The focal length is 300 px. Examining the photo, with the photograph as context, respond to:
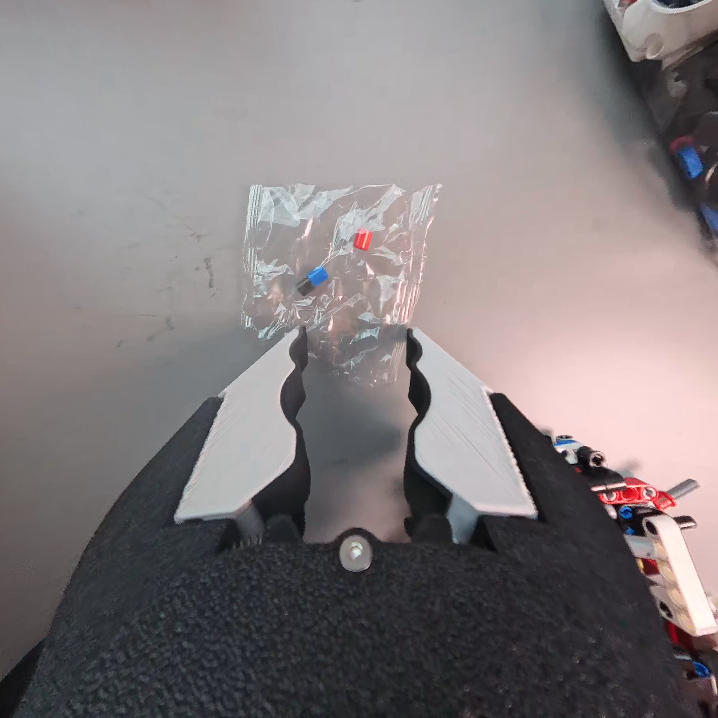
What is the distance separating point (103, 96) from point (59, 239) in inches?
3.06

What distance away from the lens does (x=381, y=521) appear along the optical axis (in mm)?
156

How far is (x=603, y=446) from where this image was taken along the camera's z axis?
154mm

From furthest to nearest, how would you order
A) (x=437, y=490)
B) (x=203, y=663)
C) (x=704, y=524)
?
(x=704, y=524) → (x=437, y=490) → (x=203, y=663)

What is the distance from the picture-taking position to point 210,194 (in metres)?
0.157

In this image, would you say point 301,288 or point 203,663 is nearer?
point 203,663

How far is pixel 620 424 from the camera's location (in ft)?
0.503

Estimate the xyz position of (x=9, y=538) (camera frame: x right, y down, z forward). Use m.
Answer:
(-0.185, 0.095, 0.160)

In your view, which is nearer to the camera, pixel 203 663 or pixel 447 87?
pixel 203 663

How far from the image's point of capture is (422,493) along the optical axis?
0.073 meters

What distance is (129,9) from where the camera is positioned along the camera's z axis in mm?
155

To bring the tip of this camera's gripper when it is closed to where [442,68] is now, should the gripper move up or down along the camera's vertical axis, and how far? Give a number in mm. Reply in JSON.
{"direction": "up", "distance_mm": 133}

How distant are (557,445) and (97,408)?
0.231 meters

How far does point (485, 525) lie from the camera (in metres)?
0.060

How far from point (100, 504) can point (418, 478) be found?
0.181 m

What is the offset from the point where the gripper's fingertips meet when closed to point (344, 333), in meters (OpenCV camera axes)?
(-0.007, 0.001, 0.004)

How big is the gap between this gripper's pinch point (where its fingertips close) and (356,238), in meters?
0.047

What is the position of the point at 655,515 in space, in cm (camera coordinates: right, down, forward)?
(12.3, 6.5, 12.5)

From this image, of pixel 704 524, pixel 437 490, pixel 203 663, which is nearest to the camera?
pixel 203 663

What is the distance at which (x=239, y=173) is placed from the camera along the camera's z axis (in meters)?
0.156

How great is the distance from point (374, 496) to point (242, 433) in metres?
0.101

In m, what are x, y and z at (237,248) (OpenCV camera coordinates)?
(-0.063, -0.058, 0.157)

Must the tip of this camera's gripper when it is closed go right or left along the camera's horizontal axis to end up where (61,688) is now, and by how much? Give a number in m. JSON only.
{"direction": "left", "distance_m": 0.041}

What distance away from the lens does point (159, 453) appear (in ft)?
0.243

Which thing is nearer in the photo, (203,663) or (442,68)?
(203,663)

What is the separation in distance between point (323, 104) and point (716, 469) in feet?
0.894

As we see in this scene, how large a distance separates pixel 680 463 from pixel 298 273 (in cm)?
21.7
